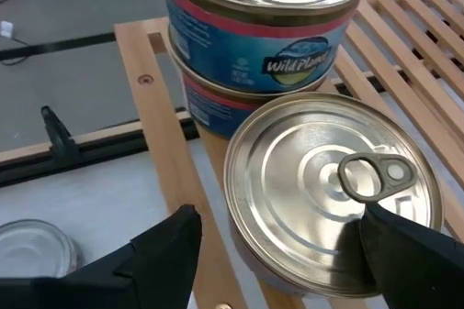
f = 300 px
Would a 30 mm forward shift leave the gripper's fingertips beyond the silver can seen at <308, 131>? Answer yes or no. Answer: Yes
Quick check: is the hand left or right of the silver can seen at <308, 131> in the frame? Answer: Left
